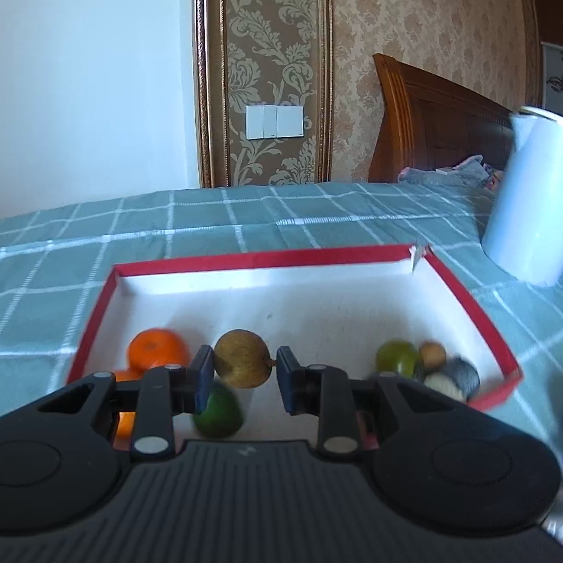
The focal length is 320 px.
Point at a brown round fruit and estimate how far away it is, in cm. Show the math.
Position in the image: (241, 354)
Opposite edges: (243, 329), (243, 388)
Size in the image = 388 - 329 = 59 px
Physical size: about 2.7 cm
Depth = focal length * physical size / size in the image = 320 * 2.7 / 59 = 14.6 cm
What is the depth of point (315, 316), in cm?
27.4
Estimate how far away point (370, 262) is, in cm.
31.4
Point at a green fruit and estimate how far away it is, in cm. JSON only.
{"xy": [398, 356], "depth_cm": 19.7}
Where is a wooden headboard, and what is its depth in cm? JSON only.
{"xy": [436, 122], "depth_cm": 98.5}
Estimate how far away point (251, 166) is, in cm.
82.1
